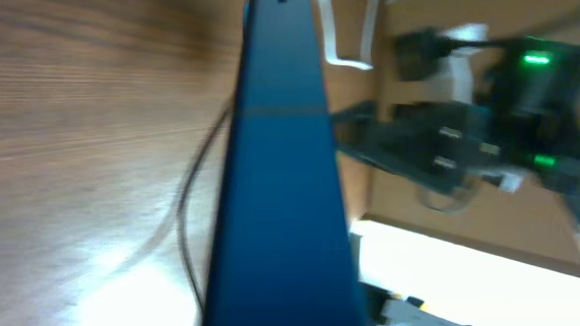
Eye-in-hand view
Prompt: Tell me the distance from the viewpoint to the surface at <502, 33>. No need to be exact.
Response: 29 inches

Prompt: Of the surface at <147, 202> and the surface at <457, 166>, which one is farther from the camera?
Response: the surface at <147, 202>

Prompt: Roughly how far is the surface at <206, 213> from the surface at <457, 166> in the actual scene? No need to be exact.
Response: 9 inches

